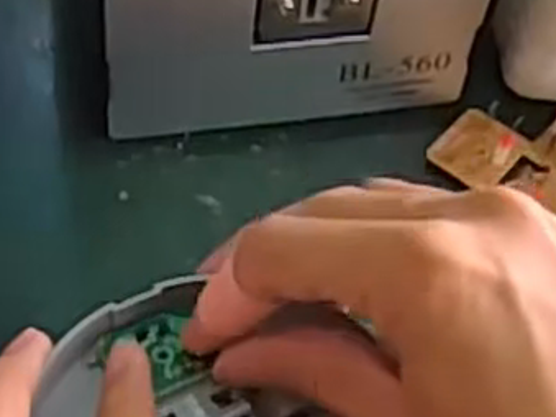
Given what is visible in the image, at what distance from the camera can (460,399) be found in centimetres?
25.3

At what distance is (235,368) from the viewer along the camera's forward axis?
11.94 inches

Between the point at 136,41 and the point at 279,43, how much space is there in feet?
0.146

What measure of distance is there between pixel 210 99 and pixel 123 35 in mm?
42

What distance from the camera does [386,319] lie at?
0.258m

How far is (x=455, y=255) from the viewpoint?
250 mm

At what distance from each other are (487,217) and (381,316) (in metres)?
0.033

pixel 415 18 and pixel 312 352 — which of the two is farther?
pixel 415 18

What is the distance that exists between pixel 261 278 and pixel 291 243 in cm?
1.3

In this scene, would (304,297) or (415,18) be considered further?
(415,18)

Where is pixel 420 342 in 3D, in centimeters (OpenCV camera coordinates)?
(3.1, 2.9, 25.4)

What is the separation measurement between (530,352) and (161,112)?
0.523ft

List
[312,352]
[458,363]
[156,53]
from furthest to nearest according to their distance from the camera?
[156,53], [312,352], [458,363]

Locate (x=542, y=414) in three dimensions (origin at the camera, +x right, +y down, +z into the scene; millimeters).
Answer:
(55, 43, 244)

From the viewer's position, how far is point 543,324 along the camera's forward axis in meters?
0.250

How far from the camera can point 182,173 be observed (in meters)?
0.374

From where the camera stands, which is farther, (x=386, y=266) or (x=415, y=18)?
(x=415, y=18)

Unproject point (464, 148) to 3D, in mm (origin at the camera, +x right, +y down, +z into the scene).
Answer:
(62, -20, 384)

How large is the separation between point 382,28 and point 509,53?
0.057 m

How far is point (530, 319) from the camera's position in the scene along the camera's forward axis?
0.819 ft

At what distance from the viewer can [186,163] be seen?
376 millimetres

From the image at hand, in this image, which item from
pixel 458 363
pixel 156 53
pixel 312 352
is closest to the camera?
pixel 458 363

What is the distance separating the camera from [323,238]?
263mm
